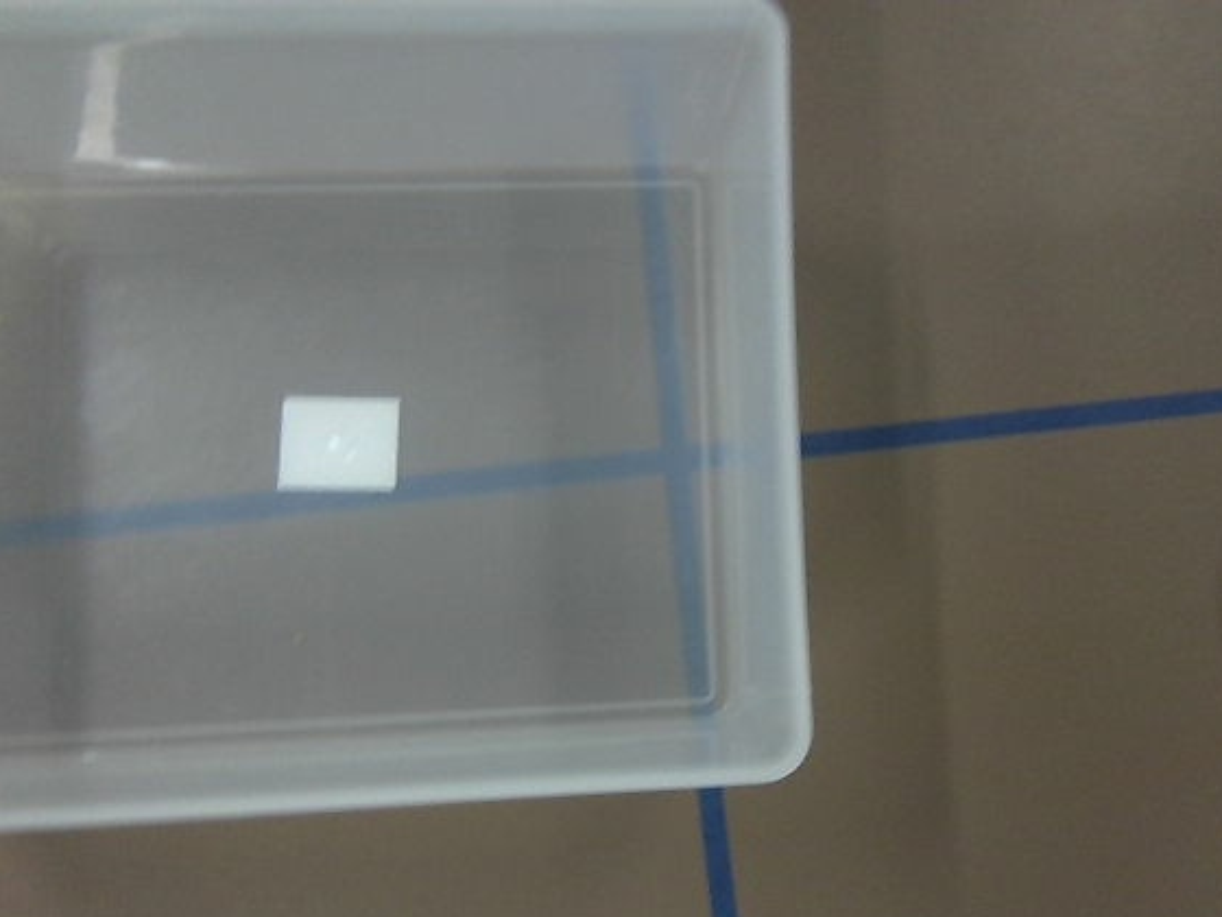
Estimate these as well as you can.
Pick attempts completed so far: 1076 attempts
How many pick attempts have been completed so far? 1076 attempts
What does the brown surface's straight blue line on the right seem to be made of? Blue tape
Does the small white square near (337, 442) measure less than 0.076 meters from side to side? Yes
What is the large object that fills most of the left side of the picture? It is a clear, open-topped bin.
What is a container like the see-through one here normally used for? Holding or storing things
